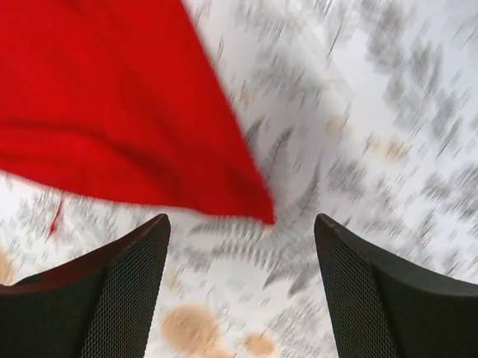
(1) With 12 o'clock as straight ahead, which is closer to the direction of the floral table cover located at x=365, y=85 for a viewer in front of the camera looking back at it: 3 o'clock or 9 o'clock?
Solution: 9 o'clock
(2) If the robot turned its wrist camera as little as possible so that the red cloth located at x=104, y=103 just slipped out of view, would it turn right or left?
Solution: right
